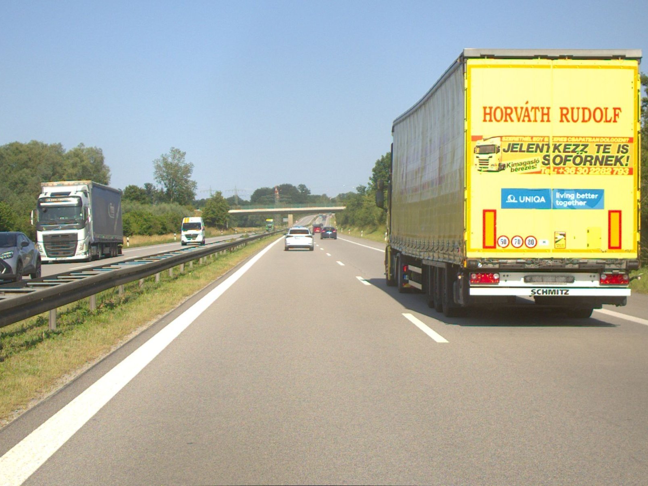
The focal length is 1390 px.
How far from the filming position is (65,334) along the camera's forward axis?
18116 mm

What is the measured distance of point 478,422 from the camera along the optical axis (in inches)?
425

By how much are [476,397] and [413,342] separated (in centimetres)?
561

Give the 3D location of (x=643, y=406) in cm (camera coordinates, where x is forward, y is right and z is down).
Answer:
(1188, 272, 139)

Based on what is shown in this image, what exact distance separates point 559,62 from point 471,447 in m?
10.5

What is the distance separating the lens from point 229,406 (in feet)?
38.3

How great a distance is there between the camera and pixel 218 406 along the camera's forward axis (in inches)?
455

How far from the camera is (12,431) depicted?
406 inches

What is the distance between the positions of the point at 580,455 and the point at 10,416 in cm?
459

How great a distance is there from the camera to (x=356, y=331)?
65.7 ft

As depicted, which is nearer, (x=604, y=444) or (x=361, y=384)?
(x=604, y=444)

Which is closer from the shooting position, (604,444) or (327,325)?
(604,444)

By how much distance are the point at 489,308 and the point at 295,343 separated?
3076 millimetres

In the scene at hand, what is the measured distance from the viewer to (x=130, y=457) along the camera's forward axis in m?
9.06

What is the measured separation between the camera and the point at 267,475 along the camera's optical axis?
850 centimetres

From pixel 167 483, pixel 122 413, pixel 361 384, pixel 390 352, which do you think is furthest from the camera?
pixel 390 352

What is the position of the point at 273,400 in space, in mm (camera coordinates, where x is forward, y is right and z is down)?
(12145, -440, 1369)

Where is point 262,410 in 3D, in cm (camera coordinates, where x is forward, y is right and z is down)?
(1141, -51, 137)

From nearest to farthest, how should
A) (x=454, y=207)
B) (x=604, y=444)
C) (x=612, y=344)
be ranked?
(x=604, y=444) < (x=612, y=344) < (x=454, y=207)

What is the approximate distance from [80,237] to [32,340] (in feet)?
172

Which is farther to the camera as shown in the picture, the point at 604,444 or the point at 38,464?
the point at 604,444

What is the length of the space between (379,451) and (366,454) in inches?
7.6

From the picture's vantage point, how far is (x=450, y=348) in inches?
681
